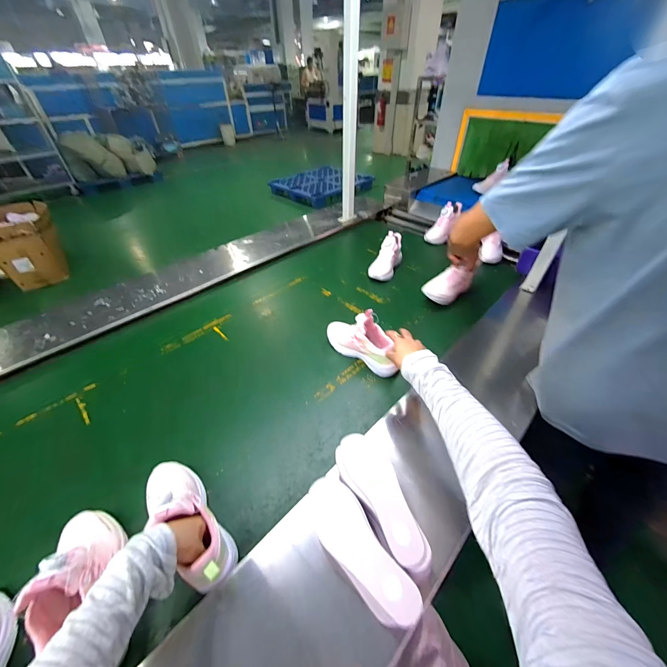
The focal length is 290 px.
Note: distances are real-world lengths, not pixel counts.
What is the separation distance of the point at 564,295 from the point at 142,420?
0.955 m

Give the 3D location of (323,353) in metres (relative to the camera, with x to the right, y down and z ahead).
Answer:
(-0.029, 0.057, 0.830)

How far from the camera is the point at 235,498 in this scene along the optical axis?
562mm

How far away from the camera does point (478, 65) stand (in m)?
1.386

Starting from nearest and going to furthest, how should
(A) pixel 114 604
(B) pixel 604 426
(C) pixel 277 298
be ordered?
1. (A) pixel 114 604
2. (B) pixel 604 426
3. (C) pixel 277 298

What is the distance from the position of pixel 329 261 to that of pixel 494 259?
657mm

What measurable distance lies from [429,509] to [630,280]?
544 millimetres

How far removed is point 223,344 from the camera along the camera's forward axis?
87.3 cm

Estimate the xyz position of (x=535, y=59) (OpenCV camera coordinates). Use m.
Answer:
(0.841, -1.139, 1.215)

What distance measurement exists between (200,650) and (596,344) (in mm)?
750

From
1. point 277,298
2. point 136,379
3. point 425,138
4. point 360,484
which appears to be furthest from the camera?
point 425,138

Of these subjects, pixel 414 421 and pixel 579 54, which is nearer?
pixel 414 421

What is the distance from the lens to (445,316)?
923 millimetres

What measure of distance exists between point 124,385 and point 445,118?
1953mm

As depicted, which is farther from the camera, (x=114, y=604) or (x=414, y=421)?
(x=414, y=421)

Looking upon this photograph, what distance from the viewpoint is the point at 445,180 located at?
155.8 cm

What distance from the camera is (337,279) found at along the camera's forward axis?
1116 millimetres

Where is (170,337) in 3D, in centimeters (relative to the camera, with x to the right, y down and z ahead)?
(-48.5, 1.0, 86.9)

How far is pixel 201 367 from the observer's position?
0.817 meters

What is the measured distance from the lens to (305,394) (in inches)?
28.70

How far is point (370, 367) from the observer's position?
31.11 inches

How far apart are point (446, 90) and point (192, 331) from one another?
177.4 cm
